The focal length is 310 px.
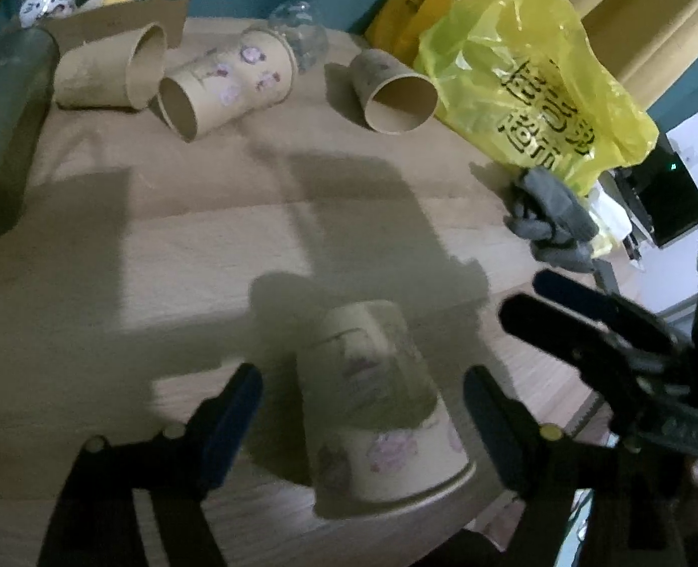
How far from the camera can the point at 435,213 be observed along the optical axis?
0.833 ft

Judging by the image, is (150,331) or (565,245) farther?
(565,245)

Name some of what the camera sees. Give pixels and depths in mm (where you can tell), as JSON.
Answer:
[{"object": "wooden table", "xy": [211, 266], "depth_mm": 159}, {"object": "dark cylinder", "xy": [0, 131]}, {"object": "paper cup", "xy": [382, 407], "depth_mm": 103}, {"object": "grey glove", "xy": [548, 216], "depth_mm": 287}, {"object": "yellow plastic bag", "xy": [538, 75], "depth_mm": 274}]

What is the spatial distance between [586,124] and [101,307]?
523mm

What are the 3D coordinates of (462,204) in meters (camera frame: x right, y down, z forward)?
(0.108, -0.077, 0.277)

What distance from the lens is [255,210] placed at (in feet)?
0.604

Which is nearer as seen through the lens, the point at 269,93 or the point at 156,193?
the point at 156,193

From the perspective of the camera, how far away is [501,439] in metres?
0.078

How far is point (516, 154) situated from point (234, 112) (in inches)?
13.11

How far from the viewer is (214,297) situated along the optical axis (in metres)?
0.153

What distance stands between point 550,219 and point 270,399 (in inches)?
12.92

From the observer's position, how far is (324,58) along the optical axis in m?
0.304

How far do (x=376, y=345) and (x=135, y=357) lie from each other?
0.384ft

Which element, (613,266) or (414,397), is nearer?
(414,397)

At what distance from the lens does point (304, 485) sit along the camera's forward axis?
0.131 m

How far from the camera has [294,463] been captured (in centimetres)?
13.5

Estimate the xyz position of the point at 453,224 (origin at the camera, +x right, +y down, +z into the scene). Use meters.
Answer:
(0.092, -0.053, 0.259)

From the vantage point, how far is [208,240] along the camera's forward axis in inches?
6.44
